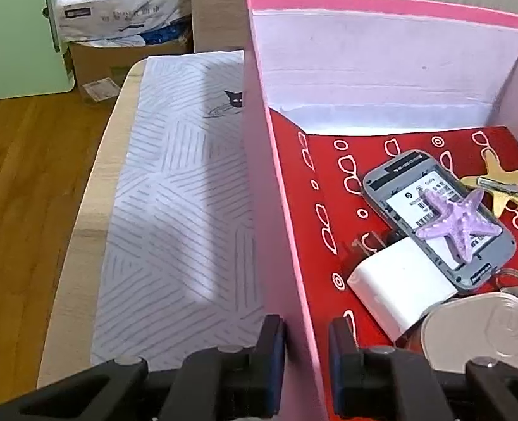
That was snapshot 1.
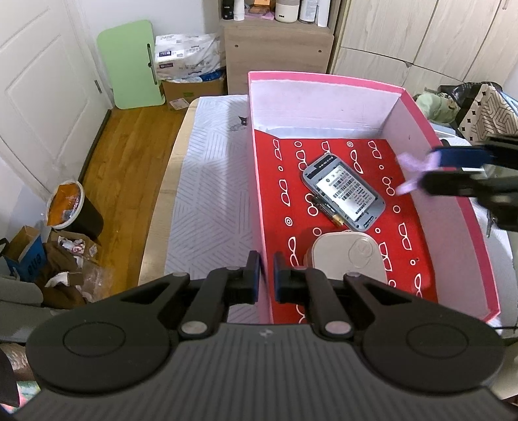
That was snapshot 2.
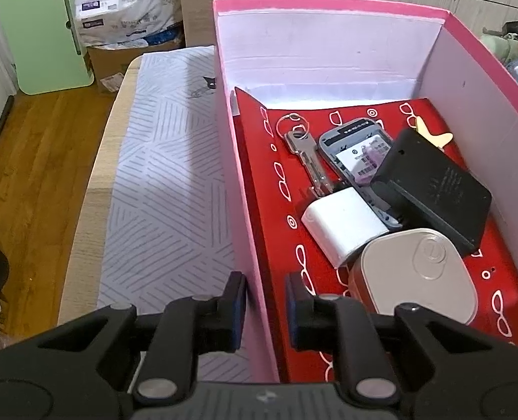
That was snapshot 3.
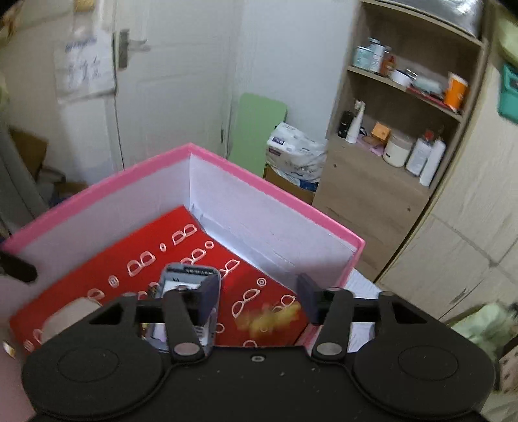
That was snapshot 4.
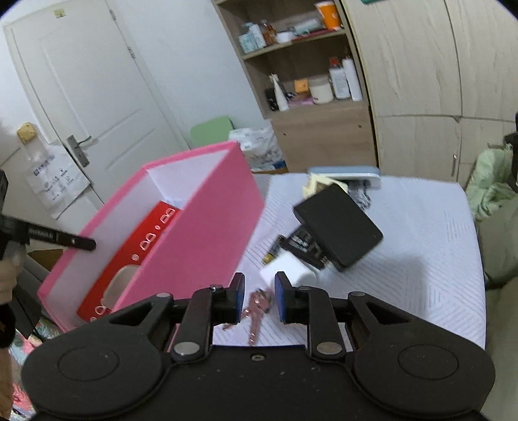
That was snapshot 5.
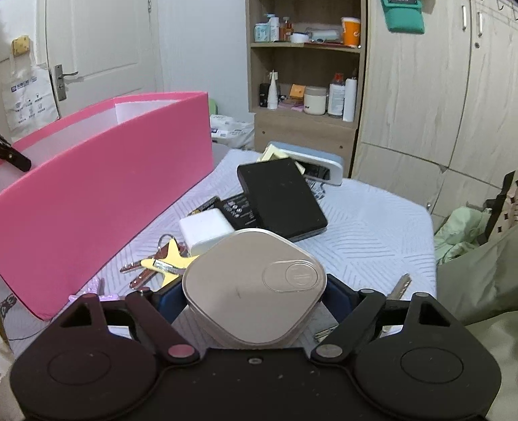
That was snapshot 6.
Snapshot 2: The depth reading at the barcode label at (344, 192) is 26.8 centimeters.
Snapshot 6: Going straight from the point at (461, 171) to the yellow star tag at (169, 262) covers 100.1 centimeters.
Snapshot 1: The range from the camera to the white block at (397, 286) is 23.5 centimeters.
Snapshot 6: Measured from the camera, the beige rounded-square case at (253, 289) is 10.4 centimeters away.
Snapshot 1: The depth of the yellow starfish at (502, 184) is 28.8 centimeters.
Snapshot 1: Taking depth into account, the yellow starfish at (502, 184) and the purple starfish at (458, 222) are 5.7 centimeters apart.
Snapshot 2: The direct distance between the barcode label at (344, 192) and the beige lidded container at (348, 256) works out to 9.5 centimeters.
